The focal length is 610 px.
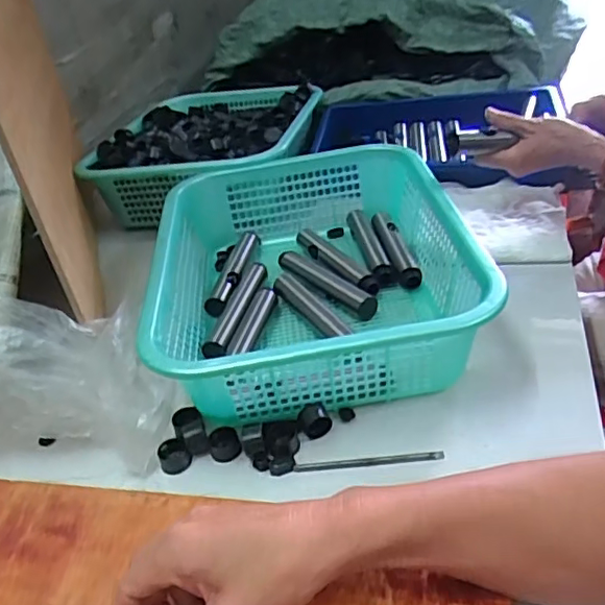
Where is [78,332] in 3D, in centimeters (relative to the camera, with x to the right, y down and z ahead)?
(-19.2, 2.6, 52.1)

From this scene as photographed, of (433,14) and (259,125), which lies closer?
(259,125)

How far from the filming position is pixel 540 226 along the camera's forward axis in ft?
2.279

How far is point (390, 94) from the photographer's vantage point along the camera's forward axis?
92.4cm

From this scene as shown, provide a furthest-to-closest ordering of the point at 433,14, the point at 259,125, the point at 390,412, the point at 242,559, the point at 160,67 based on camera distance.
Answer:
the point at 160,67 > the point at 433,14 > the point at 259,125 > the point at 390,412 > the point at 242,559

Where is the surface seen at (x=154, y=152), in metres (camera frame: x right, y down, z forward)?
(-0.193, -0.195, 0.796)

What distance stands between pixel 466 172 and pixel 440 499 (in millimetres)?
527

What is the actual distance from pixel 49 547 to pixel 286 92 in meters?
0.733

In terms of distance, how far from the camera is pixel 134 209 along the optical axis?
811 mm

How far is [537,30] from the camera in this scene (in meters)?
0.912

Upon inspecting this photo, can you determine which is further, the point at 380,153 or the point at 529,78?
the point at 529,78

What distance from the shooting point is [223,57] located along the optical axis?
1028 mm

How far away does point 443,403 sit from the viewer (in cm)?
52.3

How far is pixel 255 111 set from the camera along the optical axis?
38.08 inches

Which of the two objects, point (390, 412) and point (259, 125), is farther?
point (259, 125)

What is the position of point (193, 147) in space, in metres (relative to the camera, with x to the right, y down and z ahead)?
(-0.141, -0.200, 0.787)

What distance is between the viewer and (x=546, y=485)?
1.155 feet

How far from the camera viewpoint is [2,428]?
516 mm

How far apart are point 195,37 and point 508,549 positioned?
1.127m

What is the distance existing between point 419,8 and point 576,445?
72.1cm

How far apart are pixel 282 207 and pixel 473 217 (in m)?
0.233

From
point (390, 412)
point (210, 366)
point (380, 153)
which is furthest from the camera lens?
point (380, 153)
